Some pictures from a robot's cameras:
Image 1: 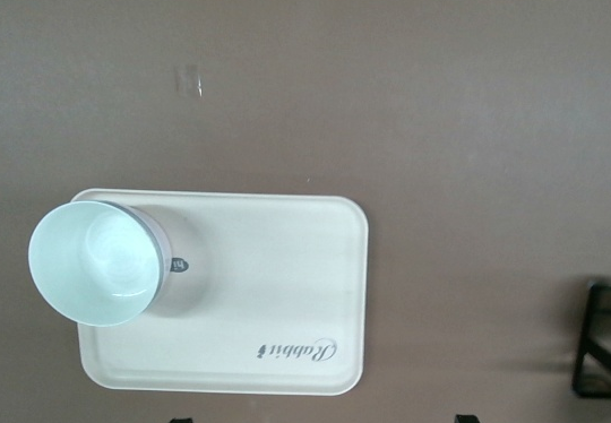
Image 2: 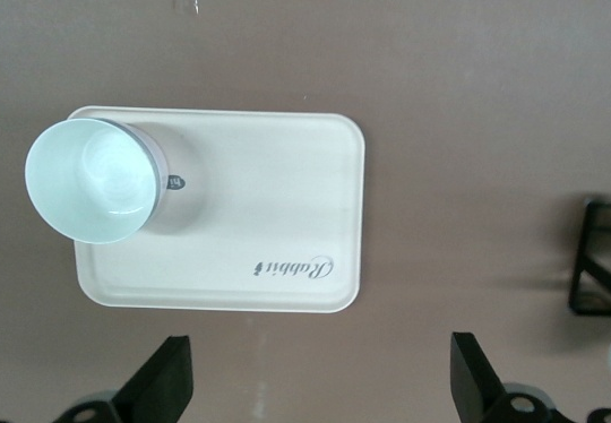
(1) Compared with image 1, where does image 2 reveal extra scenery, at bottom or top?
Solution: bottom
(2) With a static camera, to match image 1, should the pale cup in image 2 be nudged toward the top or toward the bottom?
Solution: toward the bottom
